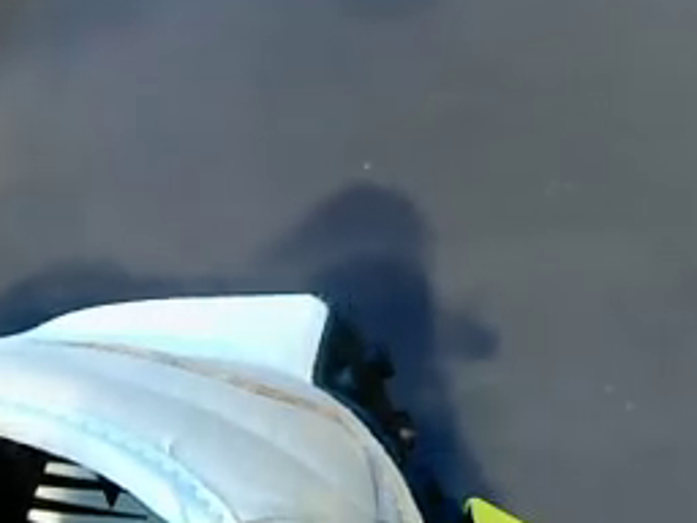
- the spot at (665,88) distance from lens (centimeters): 33
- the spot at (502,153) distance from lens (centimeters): 32
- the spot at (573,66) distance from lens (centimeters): 33
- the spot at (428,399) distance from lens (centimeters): 31
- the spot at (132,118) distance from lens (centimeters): 33
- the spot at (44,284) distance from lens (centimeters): 33
